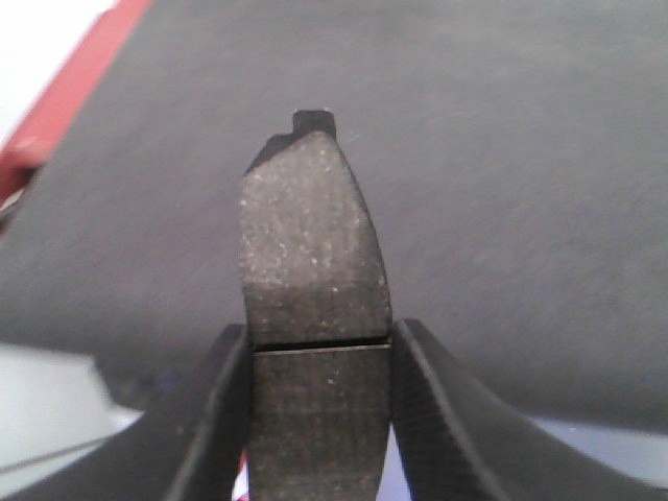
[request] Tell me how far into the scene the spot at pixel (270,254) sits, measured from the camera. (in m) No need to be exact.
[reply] 0.11
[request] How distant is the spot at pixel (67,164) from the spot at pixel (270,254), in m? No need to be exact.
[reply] 0.42
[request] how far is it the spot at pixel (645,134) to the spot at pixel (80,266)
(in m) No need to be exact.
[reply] 0.49
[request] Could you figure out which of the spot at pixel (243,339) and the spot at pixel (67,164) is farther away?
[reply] spot at pixel (67,164)
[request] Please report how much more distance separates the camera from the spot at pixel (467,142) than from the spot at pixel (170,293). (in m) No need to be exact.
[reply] 0.09
